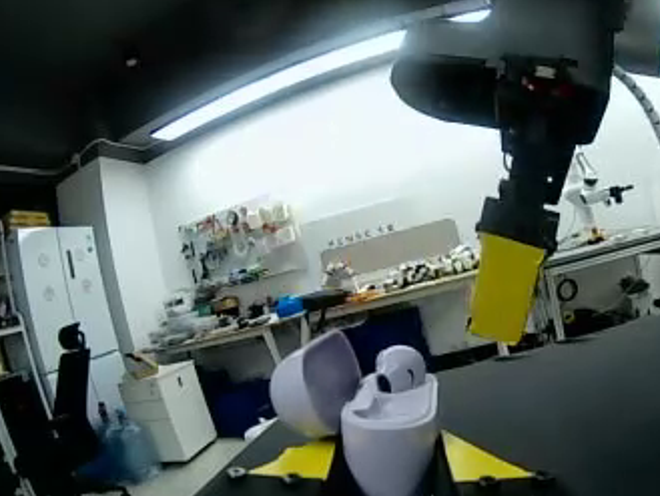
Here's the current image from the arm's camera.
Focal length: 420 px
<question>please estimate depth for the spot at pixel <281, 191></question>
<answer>Roughly 347.2 cm</answer>
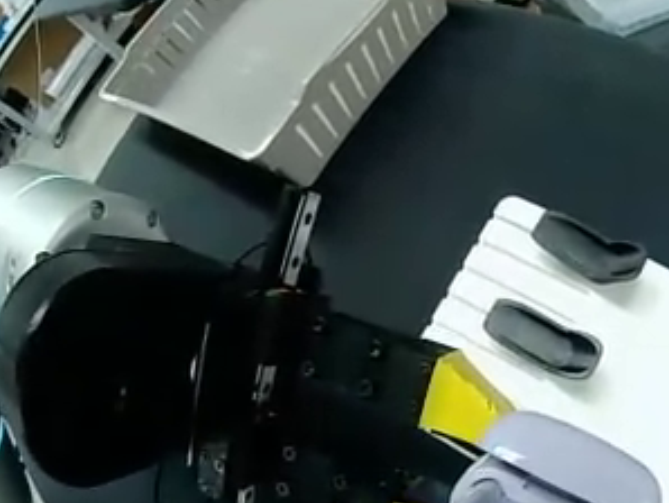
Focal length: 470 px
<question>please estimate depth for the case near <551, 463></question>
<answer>Roughly 8.5 cm</answer>
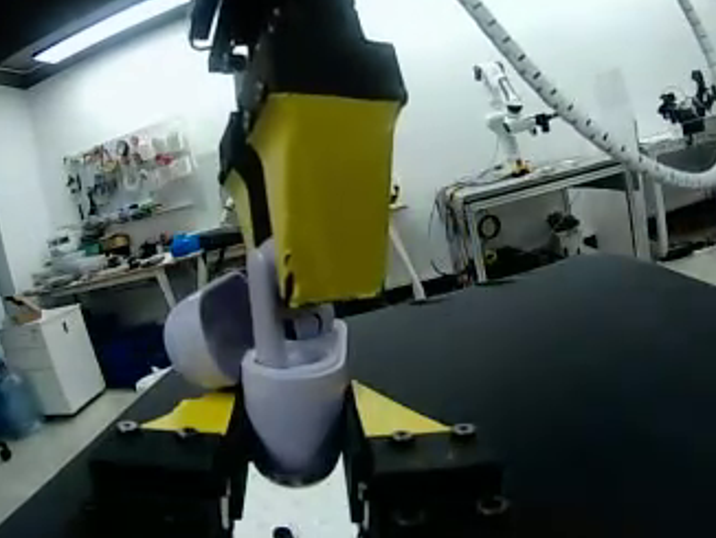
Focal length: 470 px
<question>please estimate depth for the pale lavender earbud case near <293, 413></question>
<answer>Roughly 9.5 cm</answer>
